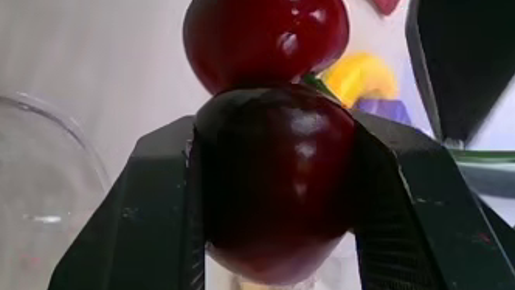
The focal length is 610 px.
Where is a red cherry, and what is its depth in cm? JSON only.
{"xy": [267, 22], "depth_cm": 9.8}
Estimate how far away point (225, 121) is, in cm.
9.1
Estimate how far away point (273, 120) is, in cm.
8.8
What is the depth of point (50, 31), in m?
0.240
